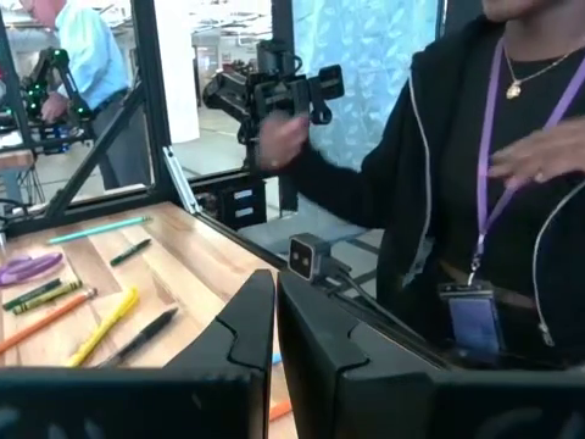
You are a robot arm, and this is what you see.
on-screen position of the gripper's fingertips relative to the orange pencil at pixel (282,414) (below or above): Above.
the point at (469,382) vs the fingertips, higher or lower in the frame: Lower.
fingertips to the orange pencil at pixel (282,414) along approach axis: 132 mm.
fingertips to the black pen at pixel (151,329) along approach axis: 241 mm.
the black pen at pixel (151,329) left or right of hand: Left.
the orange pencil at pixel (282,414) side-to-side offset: 19 mm to the right.
